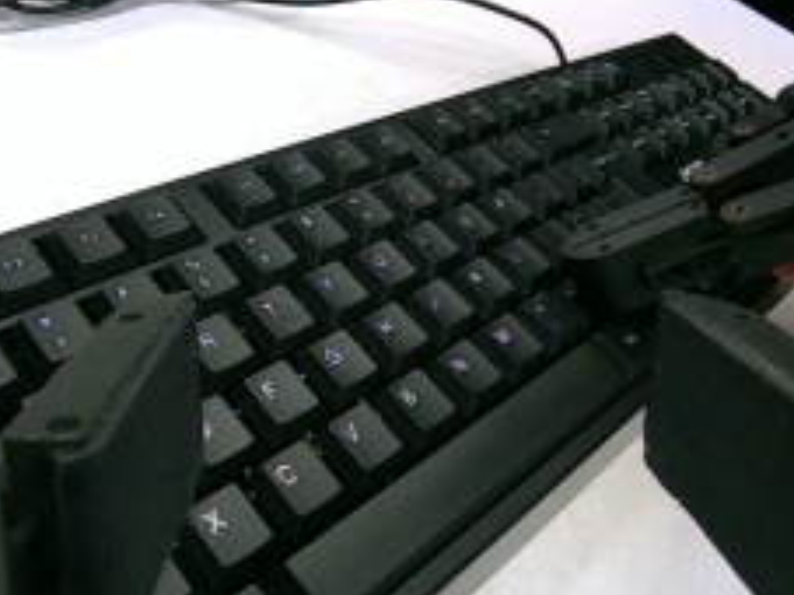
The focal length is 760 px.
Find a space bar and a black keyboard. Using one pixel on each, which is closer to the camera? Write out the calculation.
Space bar: at (386, 540), depth ≈ 15.9 cm
Black keyboard: at (421, 379), depth ≈ 18.8 cm
Compare the depths: 15.9 < 18.8
Closer to the camera: space bar
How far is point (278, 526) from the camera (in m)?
0.158
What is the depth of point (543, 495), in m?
0.183
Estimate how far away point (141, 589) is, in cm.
8.0
